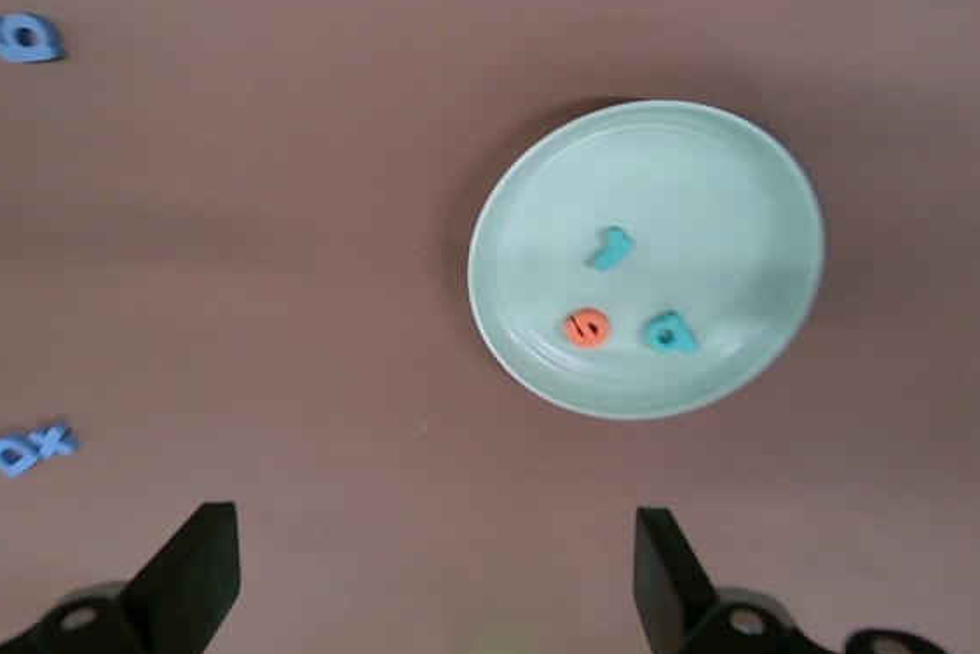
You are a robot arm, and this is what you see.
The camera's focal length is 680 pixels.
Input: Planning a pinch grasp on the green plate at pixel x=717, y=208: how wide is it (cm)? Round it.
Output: 20
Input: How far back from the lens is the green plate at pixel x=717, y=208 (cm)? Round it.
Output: 39
